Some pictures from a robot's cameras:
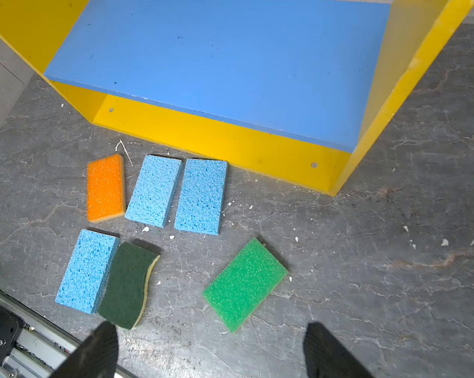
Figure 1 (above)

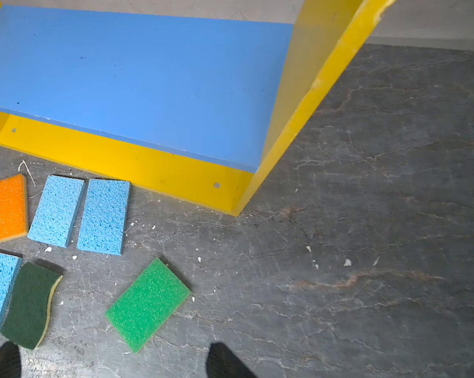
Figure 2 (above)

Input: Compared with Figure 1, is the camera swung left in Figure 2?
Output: no
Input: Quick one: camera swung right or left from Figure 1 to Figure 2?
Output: right
